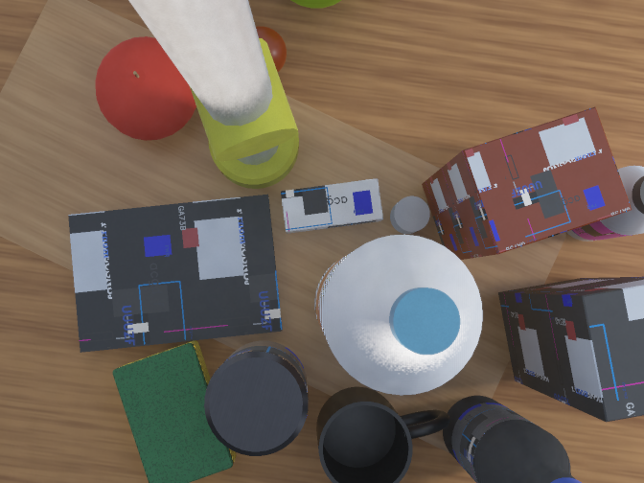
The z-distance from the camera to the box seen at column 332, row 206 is 0.628 m.
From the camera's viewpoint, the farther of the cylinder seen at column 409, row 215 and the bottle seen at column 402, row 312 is the cylinder.
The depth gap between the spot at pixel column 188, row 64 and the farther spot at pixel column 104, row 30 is 0.324 m.
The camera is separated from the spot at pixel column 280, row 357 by 0.536 m.
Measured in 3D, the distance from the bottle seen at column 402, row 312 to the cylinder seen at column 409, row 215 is 0.295 m.
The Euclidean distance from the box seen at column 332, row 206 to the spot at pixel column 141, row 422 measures 0.234 m.
